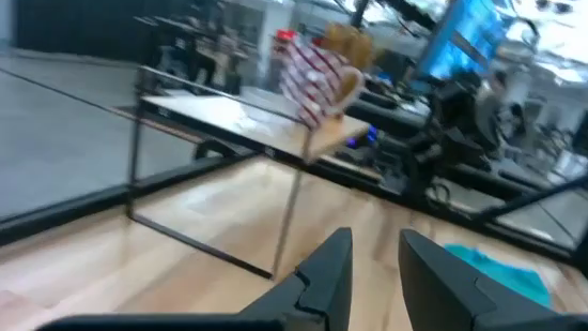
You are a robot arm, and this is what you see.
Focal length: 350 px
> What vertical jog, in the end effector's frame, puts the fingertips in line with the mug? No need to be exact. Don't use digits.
thirty-eight millimetres up
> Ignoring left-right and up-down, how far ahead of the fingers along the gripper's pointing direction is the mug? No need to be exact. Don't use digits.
three hundred ninety-eight millimetres
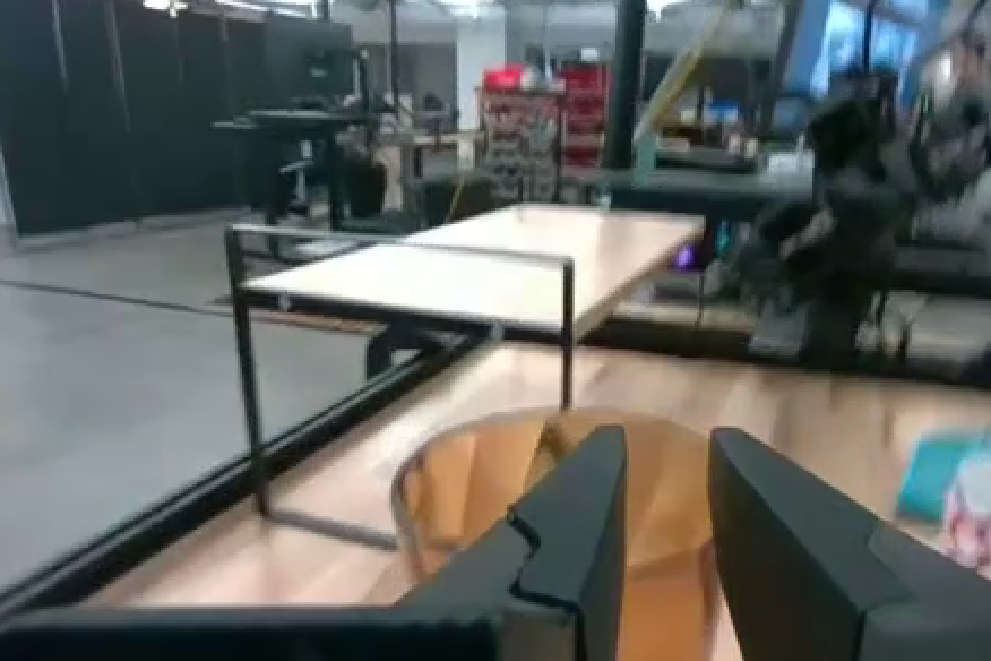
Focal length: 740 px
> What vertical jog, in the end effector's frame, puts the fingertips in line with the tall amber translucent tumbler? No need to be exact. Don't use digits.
sixty-two millimetres down
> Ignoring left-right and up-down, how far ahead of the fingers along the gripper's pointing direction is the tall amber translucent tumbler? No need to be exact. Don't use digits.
ninety-six millimetres
